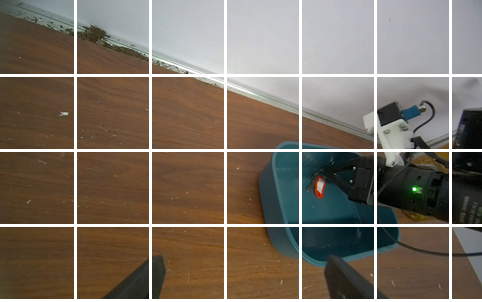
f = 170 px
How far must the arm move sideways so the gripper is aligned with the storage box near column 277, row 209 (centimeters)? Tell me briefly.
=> Around 4.6 centimetres to the right.
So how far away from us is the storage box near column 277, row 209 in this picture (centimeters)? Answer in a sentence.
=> The camera is 21.8 centimetres from the storage box near column 277, row 209.
